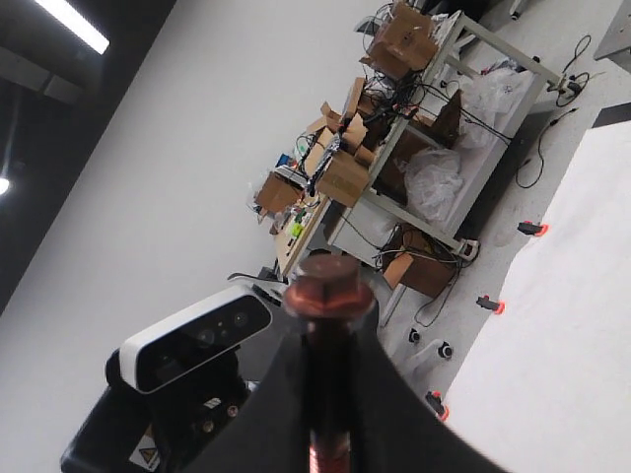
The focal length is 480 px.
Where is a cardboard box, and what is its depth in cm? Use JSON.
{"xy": [345, 177], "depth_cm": 217.9}
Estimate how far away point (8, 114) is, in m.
3.545
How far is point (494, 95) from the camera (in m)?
2.407
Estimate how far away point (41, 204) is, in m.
3.703
